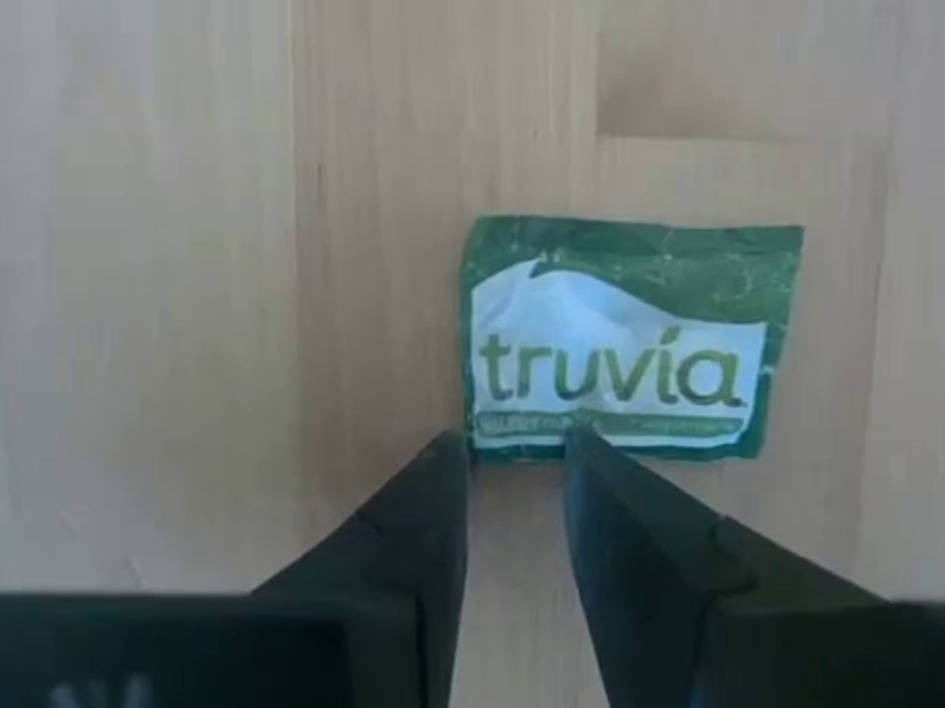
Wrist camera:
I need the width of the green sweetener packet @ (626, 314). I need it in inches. Around 1.3 in, I'd say.
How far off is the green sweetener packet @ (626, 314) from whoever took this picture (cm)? I'd estimate 9.5 cm.
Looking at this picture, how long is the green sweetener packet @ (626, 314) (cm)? I'd put the green sweetener packet @ (626, 314) at 4.7 cm.
